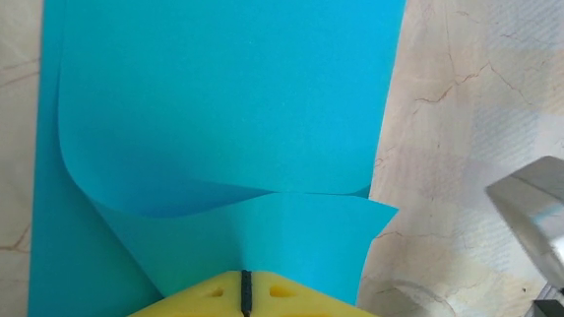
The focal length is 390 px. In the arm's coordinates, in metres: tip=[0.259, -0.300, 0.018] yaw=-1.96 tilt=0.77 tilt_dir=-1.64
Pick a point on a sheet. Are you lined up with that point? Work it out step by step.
Sheet: at (229, 57)
Where the gripper would land, going straight down: (239, 288)
Gap right in the image: about -0.003 m
Gap up in the image: about 0.055 m
Image right, in the arm's axes = (cos(yaw), sin(yaw)) = (cos(-1.96), sin(-1.96)) = (-0.379, -0.925)
Image up, in the arm's axes = (-sin(yaw), cos(yaw)) = (0.925, -0.379)
Move = gap right * image right + gap up * image up = -0.003 * (-0.379, -0.925) + 0.055 * (0.925, -0.379) = (0.052, -0.018) m
Target = tip + move = (0.259, -0.300) + (0.052, -0.018) = (0.311, -0.318) m
Length of the move = sqrt(0.052^2 + (-0.018)^2) = 0.055 m
Lined up (within 0.02 m)? 0.055 >= 0.02, so no
